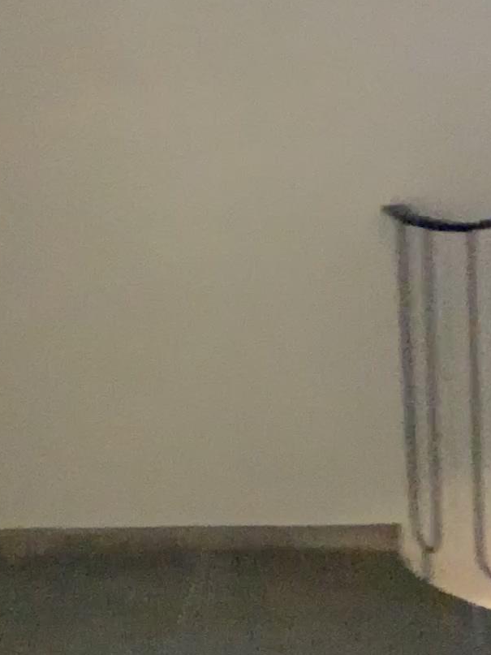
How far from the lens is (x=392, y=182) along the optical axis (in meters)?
3.08

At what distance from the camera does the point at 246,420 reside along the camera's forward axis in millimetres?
3275

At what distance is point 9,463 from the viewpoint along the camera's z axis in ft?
11.0

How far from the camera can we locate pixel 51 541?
340 cm

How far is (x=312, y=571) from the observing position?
3237 mm

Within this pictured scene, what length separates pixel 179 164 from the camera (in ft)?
10.3

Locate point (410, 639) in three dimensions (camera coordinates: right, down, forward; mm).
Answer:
(369, 696, 2871)

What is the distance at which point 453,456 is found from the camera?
10.6 ft

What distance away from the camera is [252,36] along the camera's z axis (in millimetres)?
3025

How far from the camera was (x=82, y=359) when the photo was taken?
10.8ft
